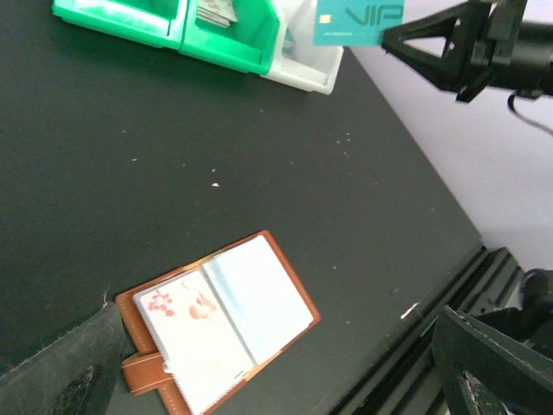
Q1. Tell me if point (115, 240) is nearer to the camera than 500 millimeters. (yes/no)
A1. yes

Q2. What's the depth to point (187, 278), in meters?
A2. Roughly 0.270 meters from the viewpoint.

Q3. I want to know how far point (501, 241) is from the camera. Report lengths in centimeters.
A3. 67.7 centimeters.

